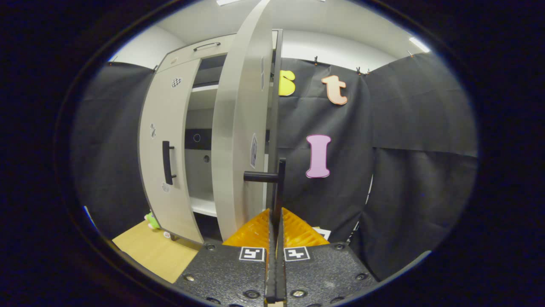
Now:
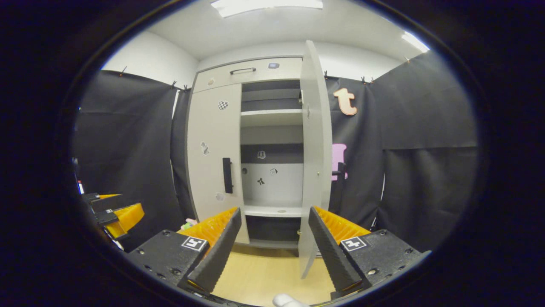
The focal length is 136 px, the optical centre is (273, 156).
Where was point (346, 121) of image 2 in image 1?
[333, 111]
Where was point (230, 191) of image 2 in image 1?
[171, 181]
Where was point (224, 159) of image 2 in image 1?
[163, 143]
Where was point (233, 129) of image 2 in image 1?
[180, 107]
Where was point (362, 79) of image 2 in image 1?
[358, 69]
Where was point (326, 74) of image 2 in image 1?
[316, 59]
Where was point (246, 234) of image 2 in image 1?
[198, 233]
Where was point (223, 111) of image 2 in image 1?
[174, 88]
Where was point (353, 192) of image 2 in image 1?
[334, 192]
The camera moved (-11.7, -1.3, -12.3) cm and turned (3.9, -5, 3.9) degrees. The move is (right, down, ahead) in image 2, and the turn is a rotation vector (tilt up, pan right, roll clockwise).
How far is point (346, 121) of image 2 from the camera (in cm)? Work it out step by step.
Same point in image 1: (333, 111)
Lens distortion: too large to triangulate
Depth ≈ 92.2 cm
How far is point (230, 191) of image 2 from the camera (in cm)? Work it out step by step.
Same point in image 1: (171, 181)
Lens distortion: too large to triangulate
Depth ≈ 45.5 cm
